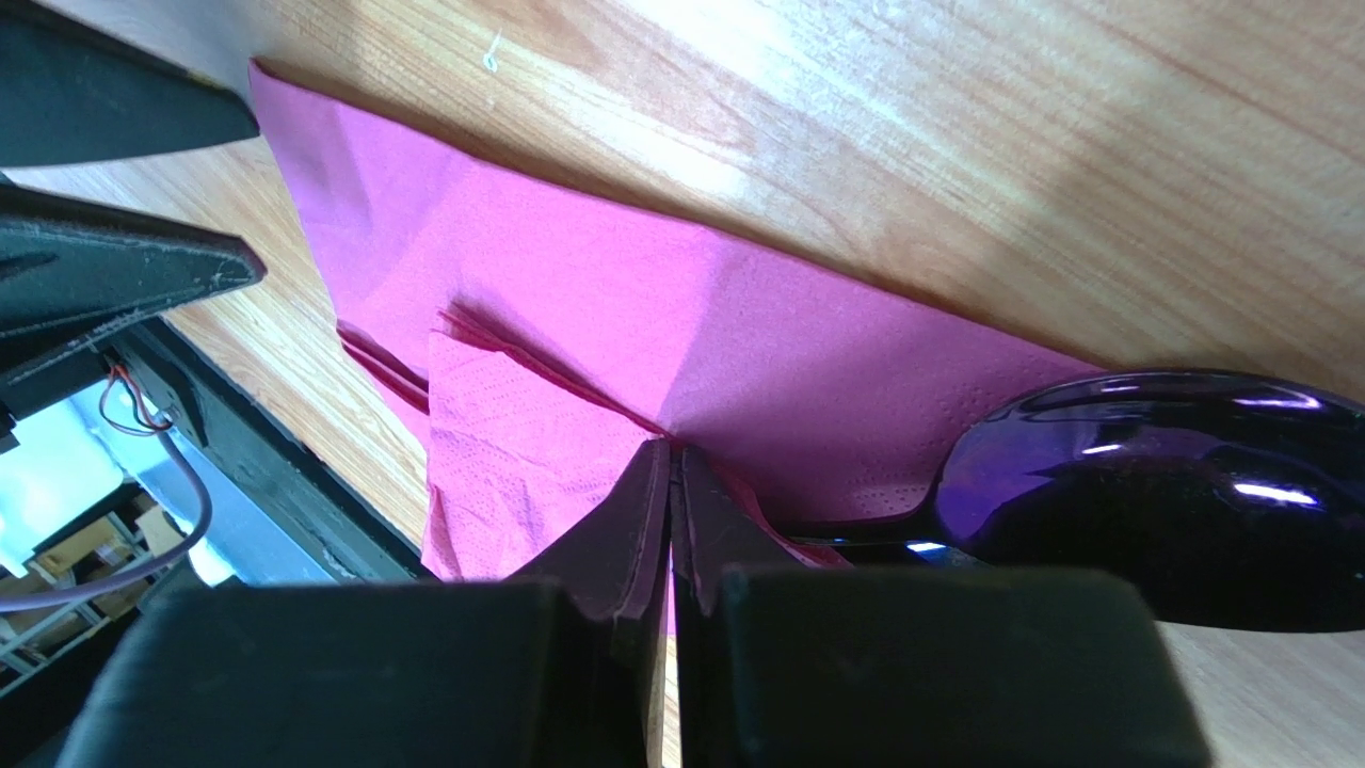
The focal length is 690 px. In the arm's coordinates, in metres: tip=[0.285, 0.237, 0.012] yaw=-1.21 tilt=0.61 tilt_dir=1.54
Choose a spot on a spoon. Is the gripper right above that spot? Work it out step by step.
Spoon: pixel (1154, 481)
Spot straight below the gripper: (676, 455)
Offset right in the image: about 0.077 m
Offset up in the image: about 0.046 m, after correcting for the viewing angle (in raw pixels, the point is below the landing spot)
Image right, in the arm's axes = (cos(yaw), sin(yaw)) = (cos(-1.21), sin(-1.21)) = (0.353, -0.936)
Image up, in the arm's axes = (-sin(yaw), cos(yaw)) = (0.936, 0.353)
Move = offset right * image right + offset up * image up = 0.077 * (0.353, -0.936) + 0.046 * (0.936, 0.353) = (0.070, -0.056) m
Goal = tip + move = (0.285, 0.237) + (0.070, -0.056) = (0.355, 0.181) m
Length of the move = sqrt(0.070^2 + (-0.056)^2) = 0.090 m
Lined up (within 0.02 m)? 0.090 >= 0.02, so no
